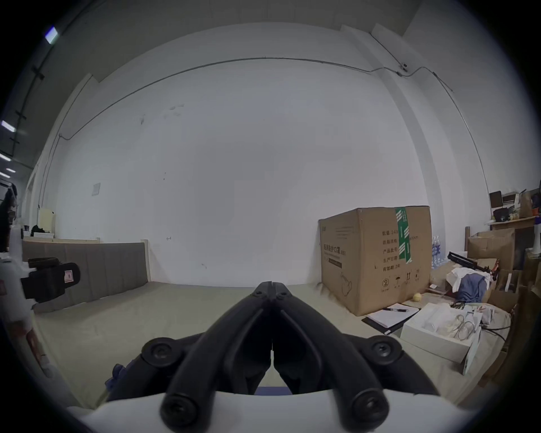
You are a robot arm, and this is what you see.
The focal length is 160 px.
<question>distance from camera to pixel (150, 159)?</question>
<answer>approx. 4.2 feet</answer>
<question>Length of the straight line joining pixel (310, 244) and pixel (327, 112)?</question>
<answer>approx. 4.4 feet</answer>
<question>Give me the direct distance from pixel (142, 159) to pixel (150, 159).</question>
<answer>approx. 0.4 feet</answer>
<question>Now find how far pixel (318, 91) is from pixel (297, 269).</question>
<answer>approx. 6.2 feet</answer>
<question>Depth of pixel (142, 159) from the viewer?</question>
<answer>approx. 4.2 feet</answer>
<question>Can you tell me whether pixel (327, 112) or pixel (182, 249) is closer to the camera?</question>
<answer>pixel (182, 249)</answer>
